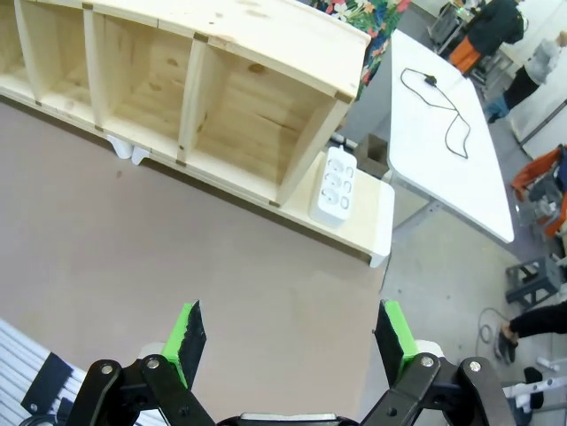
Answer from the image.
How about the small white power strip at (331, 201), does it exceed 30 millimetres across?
Yep.
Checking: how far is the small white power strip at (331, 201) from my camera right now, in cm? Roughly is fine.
Roughly 60 centimetres.
